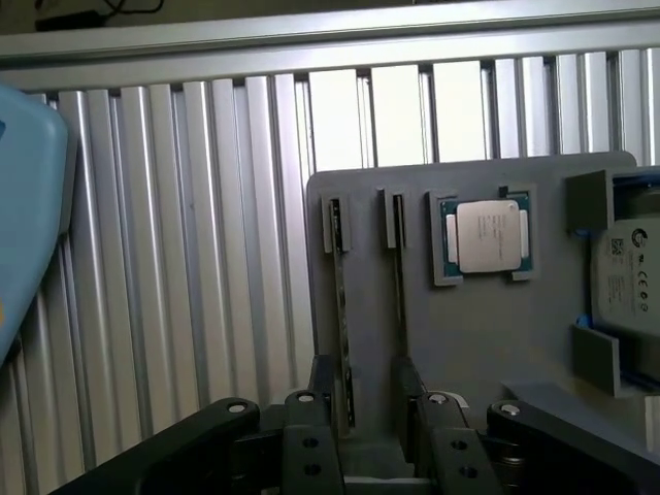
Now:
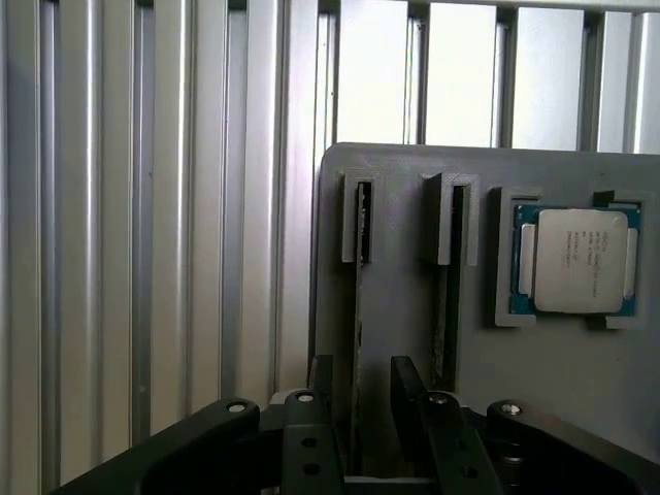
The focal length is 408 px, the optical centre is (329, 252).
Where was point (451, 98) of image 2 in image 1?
[392, 131]
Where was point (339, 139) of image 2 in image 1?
[318, 169]
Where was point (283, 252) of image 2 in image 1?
[287, 250]
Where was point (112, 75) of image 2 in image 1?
[159, 142]
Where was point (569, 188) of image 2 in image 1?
[481, 185]
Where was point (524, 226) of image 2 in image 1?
[447, 216]
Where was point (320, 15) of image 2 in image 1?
[296, 83]
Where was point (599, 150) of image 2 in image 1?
[502, 155]
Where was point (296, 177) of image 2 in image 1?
[291, 198]
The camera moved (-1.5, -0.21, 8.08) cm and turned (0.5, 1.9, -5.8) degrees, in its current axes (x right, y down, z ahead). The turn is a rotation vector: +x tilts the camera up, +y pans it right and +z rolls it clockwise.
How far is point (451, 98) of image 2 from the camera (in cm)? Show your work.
Match in image 1: (392, 131)
Lens distortion: small
With the camera's turn undone = (392, 131) rotated by (-0.5, -1.9, 5.8) degrees = (390, 142)
Parallax in x = 390 - 451 = -61 px
Pixels from centre = 390 - 329 = 61 px
Depth = (focal length * move right - pixels from centre * move ahead) / parallax = (408 * (-1.5) - 61 * 8.08) / (-61) = (-612 - 492.88) / (-61) = -1104.88 / (-61) = 18.1 cm
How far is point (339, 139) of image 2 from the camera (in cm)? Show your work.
Match in image 1: (318, 169)
Lens distortion: small
With the camera's turn undone = (318, 169) rotated by (-0.5, -1.9, 5.8) degrees = (313, 171)
Parallax in y = 171 - 139 = 32 px
Pixels from centre = 171 - 252 = -81 px
Depth = (focal length * move down - pixels from centre * move ahead) / parallax = (408 * (-0.21) - (-81) * 8.08) / 32 = (-85.68 - (-654.48)) / 32 = 568.8 / 32 = 17.8 cm
